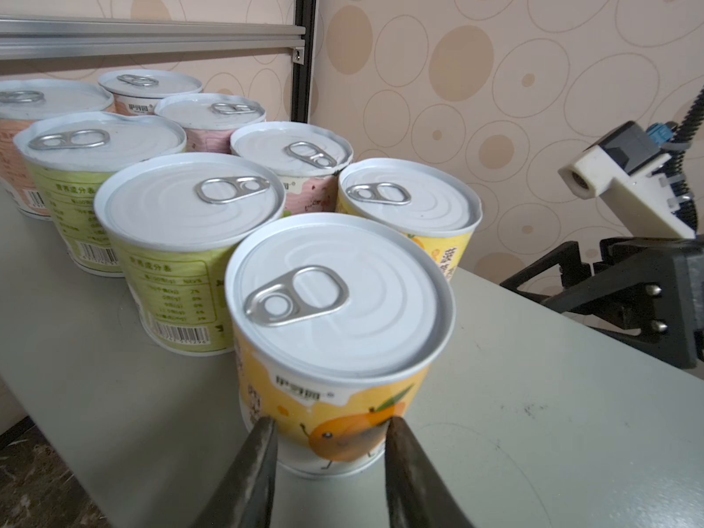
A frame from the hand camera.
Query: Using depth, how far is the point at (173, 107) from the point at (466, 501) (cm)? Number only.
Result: 26.4
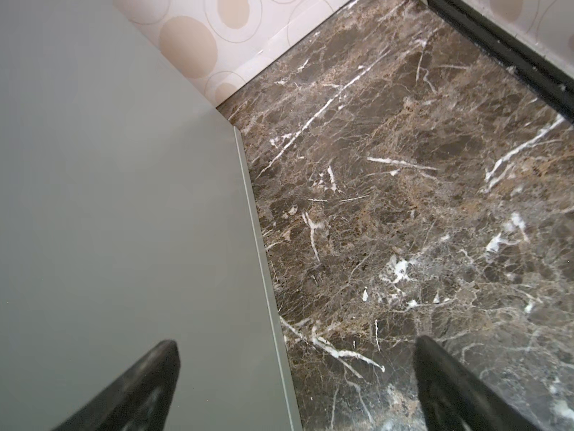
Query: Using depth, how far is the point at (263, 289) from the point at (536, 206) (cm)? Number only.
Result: 29.9
